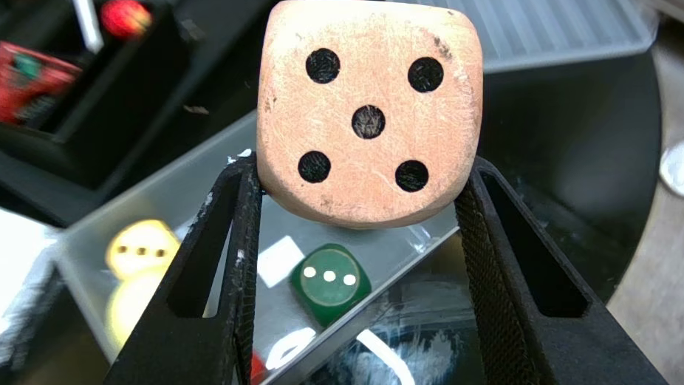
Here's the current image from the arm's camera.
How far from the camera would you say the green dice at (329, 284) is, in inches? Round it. 14 in
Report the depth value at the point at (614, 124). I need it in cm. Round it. 49 cm
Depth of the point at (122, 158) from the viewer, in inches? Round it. 17 in
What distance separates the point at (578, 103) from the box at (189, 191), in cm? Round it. 39 cm
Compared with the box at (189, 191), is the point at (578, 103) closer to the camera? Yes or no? No
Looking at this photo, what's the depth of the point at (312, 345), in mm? 308 mm
